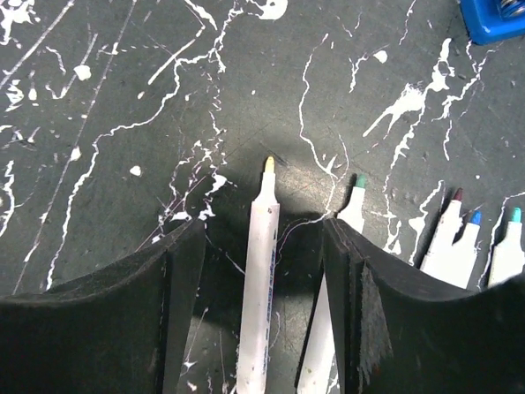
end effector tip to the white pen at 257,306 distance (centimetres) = 3.9
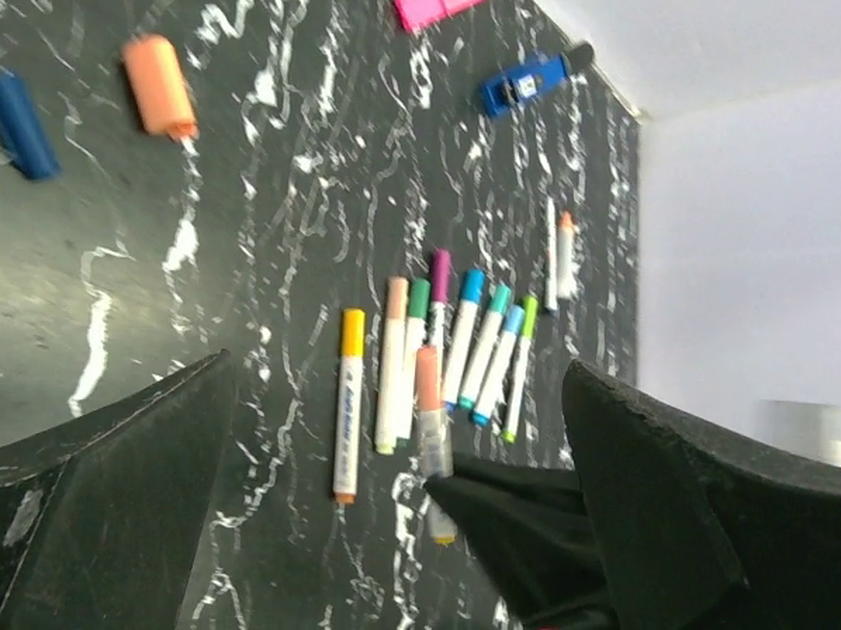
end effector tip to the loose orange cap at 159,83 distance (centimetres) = 19.2
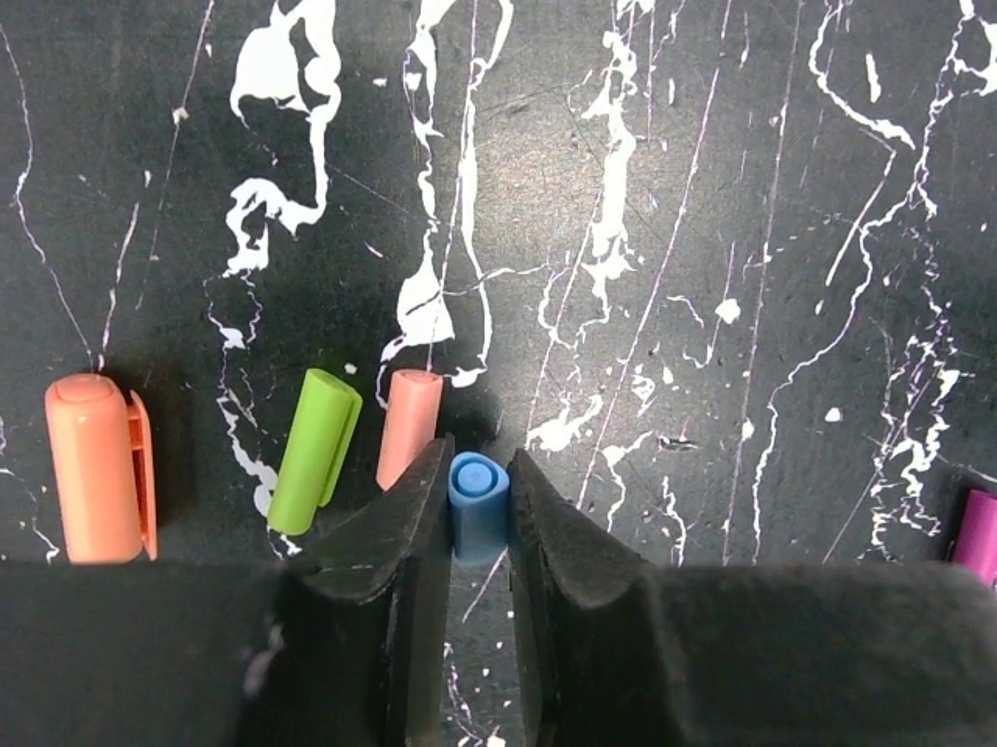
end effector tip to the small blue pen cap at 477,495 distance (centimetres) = 2.5
